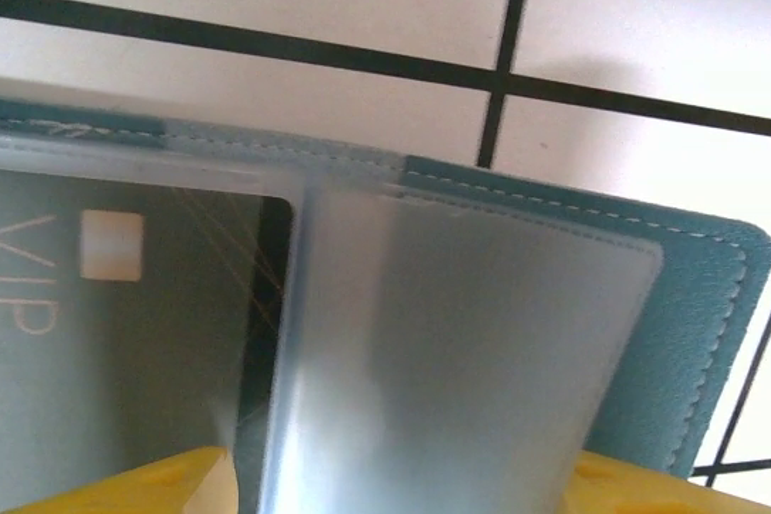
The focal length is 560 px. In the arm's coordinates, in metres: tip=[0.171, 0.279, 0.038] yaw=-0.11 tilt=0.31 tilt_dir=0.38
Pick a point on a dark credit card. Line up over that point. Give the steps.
Dark credit card: at (64, 335)
Where the gripper would land: (356, 434)
Error right in the image ~ -0.045 m
Error up in the image ~ 0.026 m
Image right, in the arm's axes = (cos(yaw), sin(yaw)) = (cos(-0.11), sin(-0.11)) = (0.994, -0.110)
Image up, in the arm's axes = (-sin(yaw), cos(yaw)) = (0.110, 0.994)
Move = error right * image right + error up * image up = -0.045 * (0.994, -0.110) + 0.026 * (0.110, 0.994) = (-0.042, 0.031) m
New position = tip + move = (0.171, 0.279) + (-0.042, 0.031) = (0.129, 0.310) m
Distance to move = sqrt((-0.042)**2 + 0.031**2) = 0.052 m
Lined up before moving (within 0.02 m)? 0.052 >= 0.02, so no
